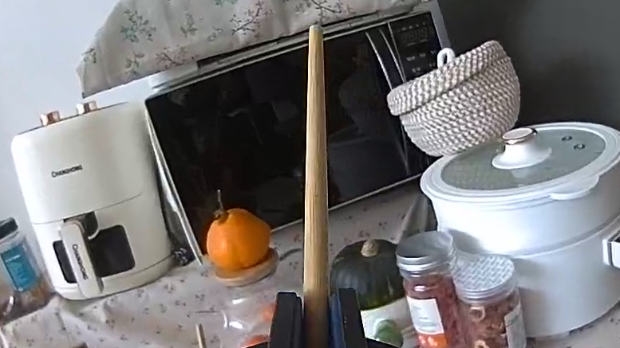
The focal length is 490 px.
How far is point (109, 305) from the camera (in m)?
0.709
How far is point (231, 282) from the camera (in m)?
0.579
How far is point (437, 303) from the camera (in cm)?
44.4
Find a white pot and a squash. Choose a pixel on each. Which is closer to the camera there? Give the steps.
White pot: pixel (539, 197), depth ≈ 40.1 cm
Squash: pixel (237, 244), depth ≈ 56.6 cm
Depths: 40.1 < 56.6
Answer: white pot
